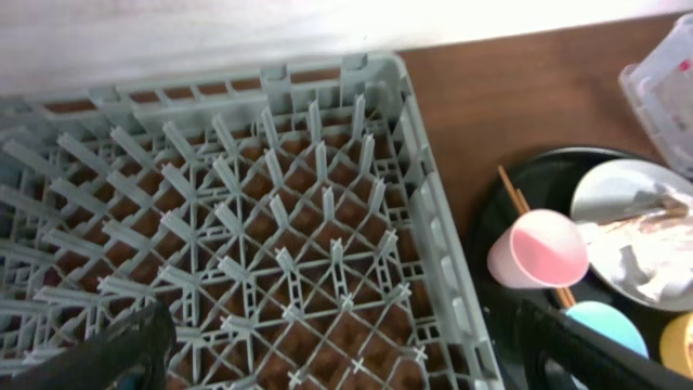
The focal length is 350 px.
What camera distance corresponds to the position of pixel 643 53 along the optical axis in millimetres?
565

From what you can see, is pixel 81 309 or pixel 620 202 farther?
pixel 620 202

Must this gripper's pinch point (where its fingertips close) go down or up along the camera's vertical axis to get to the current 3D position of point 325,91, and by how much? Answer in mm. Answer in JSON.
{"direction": "up", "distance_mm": 168}

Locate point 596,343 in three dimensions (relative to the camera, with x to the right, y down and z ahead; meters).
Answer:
(0.048, 0.029, 0.067)

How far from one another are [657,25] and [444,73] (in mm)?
394

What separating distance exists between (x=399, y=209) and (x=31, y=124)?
44.1 centimetres

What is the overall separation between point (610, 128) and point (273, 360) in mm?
551

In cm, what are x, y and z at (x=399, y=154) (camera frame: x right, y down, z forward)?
(6.5, -5.3, 44.7)

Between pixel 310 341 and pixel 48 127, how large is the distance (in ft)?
1.305

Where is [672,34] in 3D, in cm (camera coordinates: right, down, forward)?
(42.6, -21.2, 45.7)

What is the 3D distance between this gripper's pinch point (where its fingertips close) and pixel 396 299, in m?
0.303

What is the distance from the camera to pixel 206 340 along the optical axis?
14.36 inches

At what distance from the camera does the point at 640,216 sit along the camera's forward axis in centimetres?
44.6

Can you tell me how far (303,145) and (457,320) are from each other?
0.280 meters

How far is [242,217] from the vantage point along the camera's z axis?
0.419 m

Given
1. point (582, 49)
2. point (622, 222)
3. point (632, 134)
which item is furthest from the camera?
point (582, 49)

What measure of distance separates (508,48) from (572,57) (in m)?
0.103

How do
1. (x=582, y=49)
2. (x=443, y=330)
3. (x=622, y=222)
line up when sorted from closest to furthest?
(x=443, y=330)
(x=622, y=222)
(x=582, y=49)

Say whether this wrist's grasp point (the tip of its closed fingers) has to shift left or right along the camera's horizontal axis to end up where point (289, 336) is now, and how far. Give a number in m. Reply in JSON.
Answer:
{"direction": "left", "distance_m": 0.061}

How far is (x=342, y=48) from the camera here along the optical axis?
526 millimetres

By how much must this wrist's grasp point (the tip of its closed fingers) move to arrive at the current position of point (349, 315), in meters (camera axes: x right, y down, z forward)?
(0.003, 0.098, 0.290)

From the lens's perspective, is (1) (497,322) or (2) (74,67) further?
(2) (74,67)

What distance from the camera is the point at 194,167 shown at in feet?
1.450

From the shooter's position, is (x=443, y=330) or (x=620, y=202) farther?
(x=620, y=202)

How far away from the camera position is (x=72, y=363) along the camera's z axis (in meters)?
0.062

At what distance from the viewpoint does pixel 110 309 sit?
0.377 m

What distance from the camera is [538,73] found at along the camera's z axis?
54.3 centimetres
